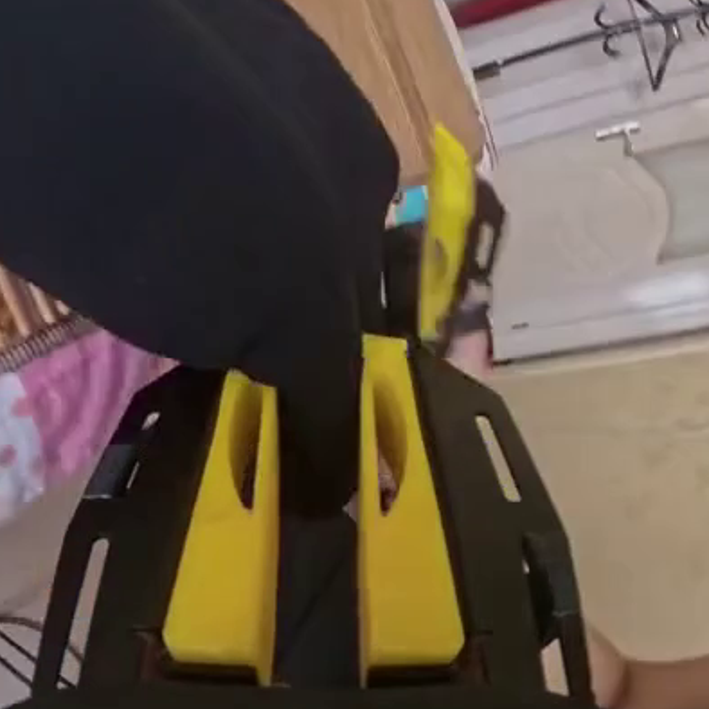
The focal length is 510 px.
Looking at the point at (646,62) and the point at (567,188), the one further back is the point at (567,188).
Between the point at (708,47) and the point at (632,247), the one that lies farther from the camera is the point at (632,247).
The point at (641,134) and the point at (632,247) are 0.59 m apart.
